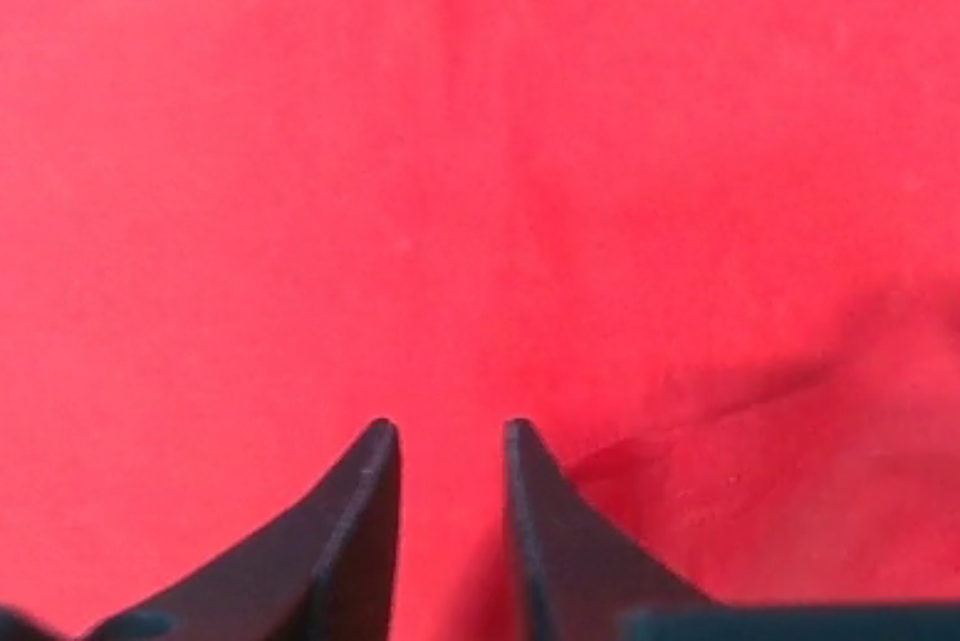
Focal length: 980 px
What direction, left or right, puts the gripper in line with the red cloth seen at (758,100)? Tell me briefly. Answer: Looks like right.
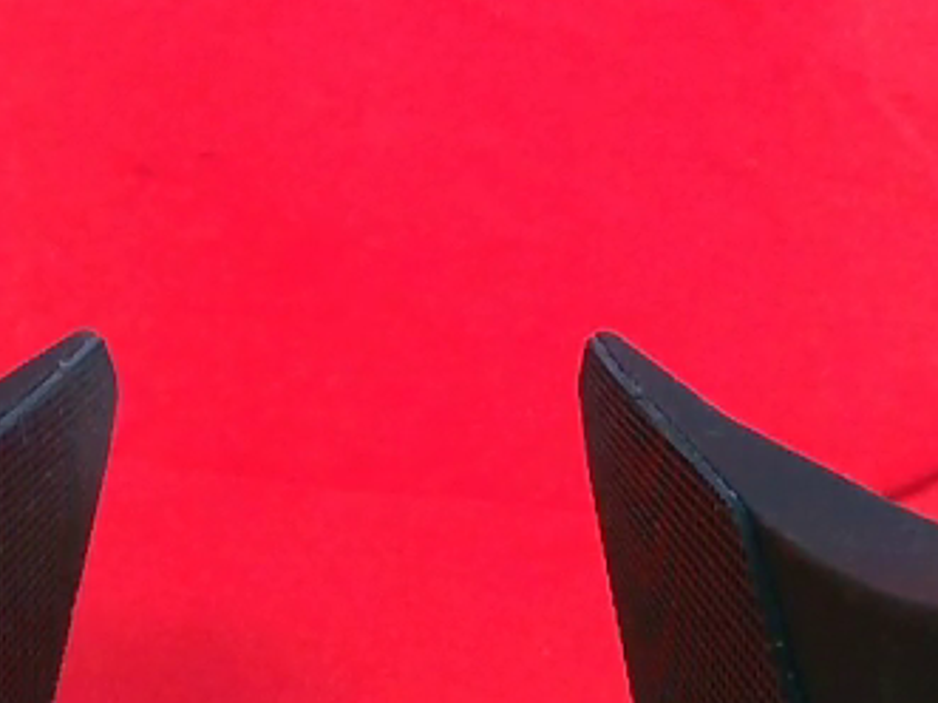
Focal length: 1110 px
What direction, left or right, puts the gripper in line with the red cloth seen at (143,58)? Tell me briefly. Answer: Looks like left.
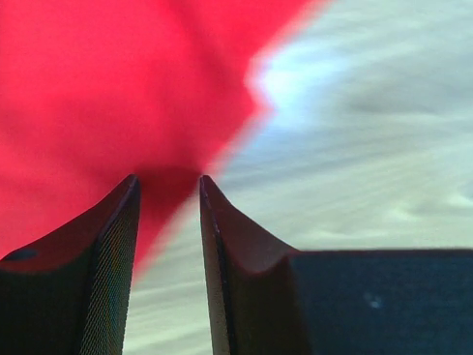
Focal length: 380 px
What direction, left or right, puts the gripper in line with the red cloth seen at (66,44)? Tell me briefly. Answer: Looks like left.
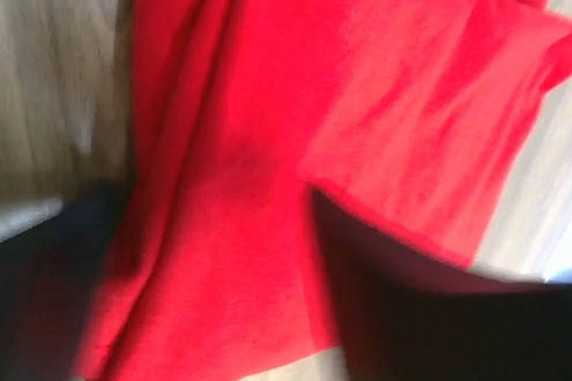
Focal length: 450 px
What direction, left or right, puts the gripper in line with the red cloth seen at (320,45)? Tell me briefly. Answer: Looks like right.
